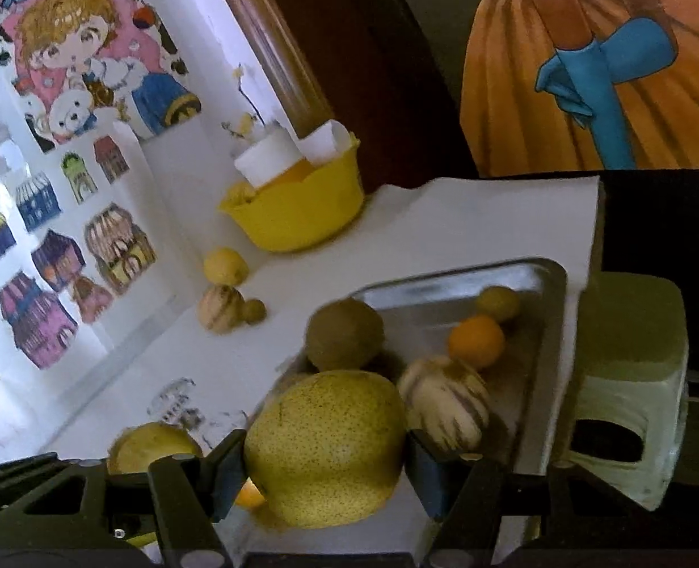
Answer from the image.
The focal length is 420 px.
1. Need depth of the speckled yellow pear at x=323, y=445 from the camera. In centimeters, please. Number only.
11.2
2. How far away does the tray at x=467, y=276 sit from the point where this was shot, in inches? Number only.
12.5
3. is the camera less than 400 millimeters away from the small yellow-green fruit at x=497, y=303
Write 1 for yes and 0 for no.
1
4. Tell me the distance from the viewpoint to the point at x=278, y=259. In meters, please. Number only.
0.564
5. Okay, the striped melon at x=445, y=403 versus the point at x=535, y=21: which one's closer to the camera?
striped melon at x=445, y=403
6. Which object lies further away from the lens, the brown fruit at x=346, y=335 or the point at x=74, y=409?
point at x=74, y=409
